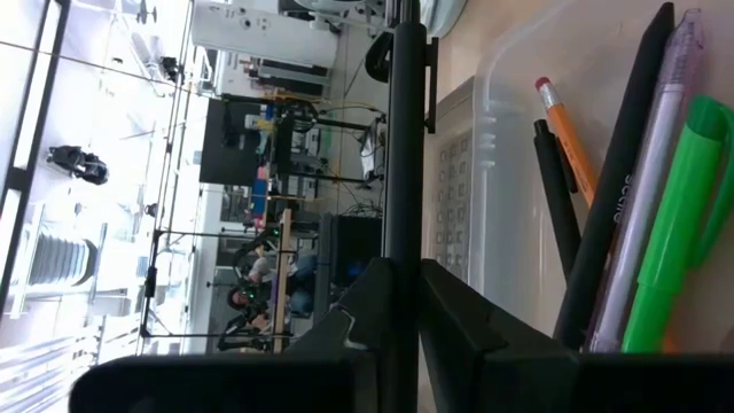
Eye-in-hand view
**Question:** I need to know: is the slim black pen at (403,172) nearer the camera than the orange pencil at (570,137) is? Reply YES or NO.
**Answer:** YES

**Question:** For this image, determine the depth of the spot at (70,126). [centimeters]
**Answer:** 291 cm

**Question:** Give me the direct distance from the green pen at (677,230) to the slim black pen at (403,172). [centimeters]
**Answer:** 9 cm

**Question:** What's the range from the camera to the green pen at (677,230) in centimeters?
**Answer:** 12 cm

